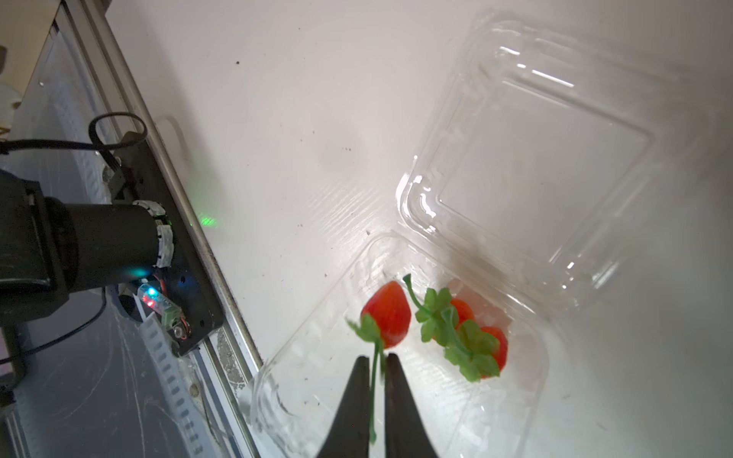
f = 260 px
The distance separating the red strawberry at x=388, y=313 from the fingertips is 0.023 metres.
